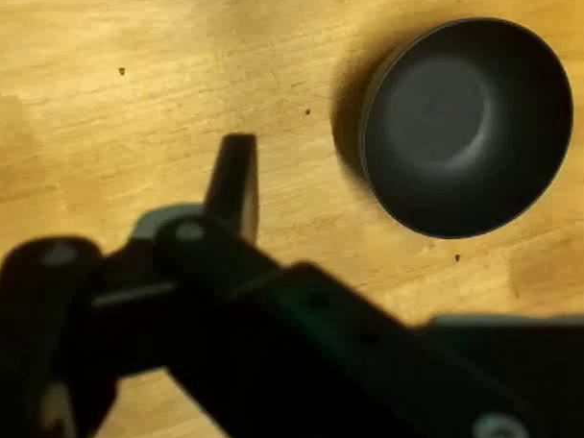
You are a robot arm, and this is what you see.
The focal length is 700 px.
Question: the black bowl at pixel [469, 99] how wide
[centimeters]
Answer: 16.6 centimeters

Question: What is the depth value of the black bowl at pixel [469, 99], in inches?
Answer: 22.3 inches

